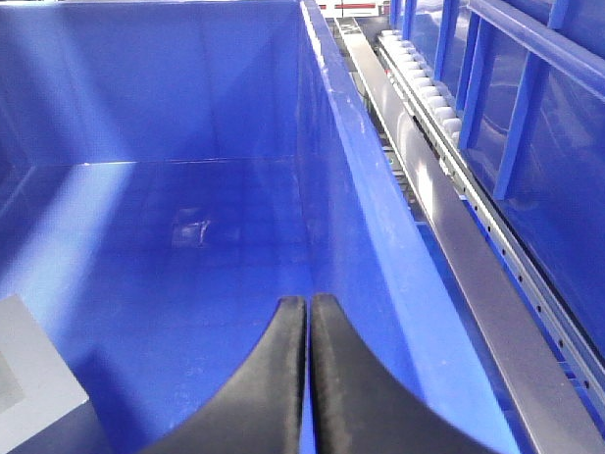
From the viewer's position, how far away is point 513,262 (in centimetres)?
43.7

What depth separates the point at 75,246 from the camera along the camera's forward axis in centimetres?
43.0

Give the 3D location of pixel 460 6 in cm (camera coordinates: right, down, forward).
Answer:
(19.3, -27.0, 58.7)

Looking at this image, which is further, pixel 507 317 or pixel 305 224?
pixel 305 224

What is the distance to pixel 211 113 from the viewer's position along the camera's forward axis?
1.691ft

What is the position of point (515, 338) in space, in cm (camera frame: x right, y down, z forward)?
(14.0, 7.4, 32.4)

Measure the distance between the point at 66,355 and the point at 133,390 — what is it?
0.061 metres

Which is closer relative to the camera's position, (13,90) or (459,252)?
(459,252)

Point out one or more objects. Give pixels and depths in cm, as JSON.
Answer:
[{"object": "rail", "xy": [462, 216], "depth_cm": 42.8}]

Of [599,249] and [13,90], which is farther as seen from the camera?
[13,90]

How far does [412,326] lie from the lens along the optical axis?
14.1cm

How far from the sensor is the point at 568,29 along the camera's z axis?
14.05 inches

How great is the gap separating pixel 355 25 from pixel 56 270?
0.734 meters

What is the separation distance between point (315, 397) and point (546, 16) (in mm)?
399

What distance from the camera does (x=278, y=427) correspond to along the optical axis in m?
0.067

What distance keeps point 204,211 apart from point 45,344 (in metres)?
0.243

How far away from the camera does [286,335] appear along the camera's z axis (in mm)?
95

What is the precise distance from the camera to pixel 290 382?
0.080 metres
